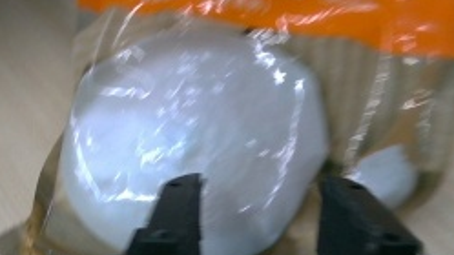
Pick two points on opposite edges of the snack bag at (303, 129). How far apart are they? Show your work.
Real size ≈ 14.0 cm
Edges: (74, 70), (445, 167)
Apparent size = √((445 − 74)² + (167 − 70)²) = 383 px
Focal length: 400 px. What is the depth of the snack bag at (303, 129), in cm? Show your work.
Depth = focal length × real size ÷ apparent size = 400 × 14.0 ÷ 383 = 14.6 cm
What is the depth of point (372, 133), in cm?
14.1
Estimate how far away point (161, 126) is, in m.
0.136
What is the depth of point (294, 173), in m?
0.129
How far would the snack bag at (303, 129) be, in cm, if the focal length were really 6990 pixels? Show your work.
Depth = focal length × real size ÷ apparent size = 6990 × 14.0 ÷ 383 = 255.5 cm
